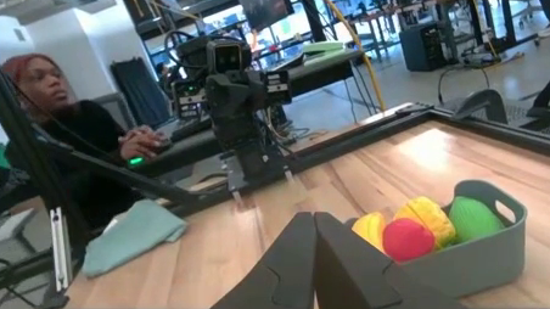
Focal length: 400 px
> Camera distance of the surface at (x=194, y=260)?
58.8 cm, roughly.
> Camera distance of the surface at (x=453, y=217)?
37.2 cm, roughly.
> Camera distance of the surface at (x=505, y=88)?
315.2 cm, roughly.
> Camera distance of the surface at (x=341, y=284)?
7.6 cm, roughly.
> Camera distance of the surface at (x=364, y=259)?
7.4 cm, roughly.
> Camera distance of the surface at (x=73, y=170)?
82.6 cm, roughly.
